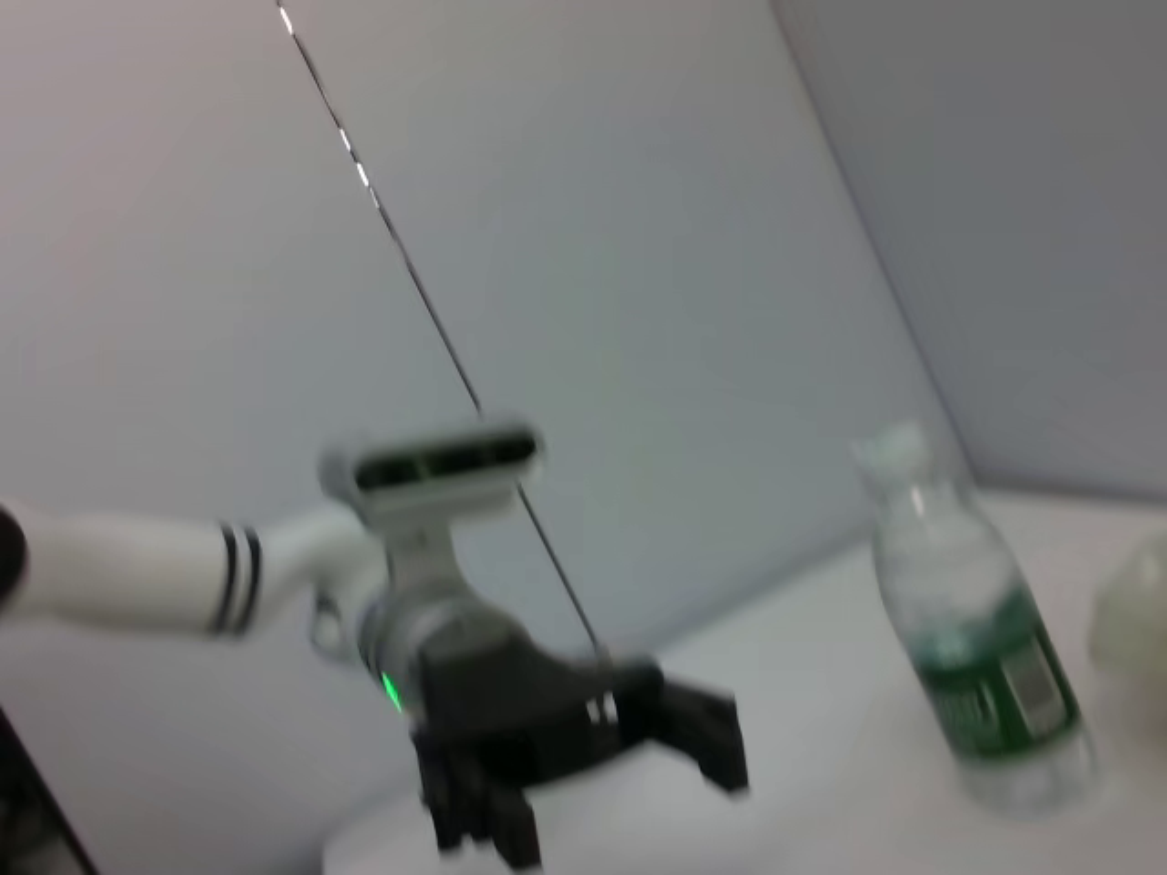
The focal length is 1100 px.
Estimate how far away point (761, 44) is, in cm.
91.3
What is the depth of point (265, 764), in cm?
81.8
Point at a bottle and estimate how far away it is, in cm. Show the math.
Location: (958, 600)
Endpoints: (883, 435), (1051, 809)
Apparent size = √((1051 − 883)² + (809 − 435)²) = 410 px
Real size ≈ 17.3 cm
Depth = focal length × real size ÷ apparent size = 1100 × 17.3 ÷ 410 = 46.4 cm
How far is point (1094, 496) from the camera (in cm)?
81.7
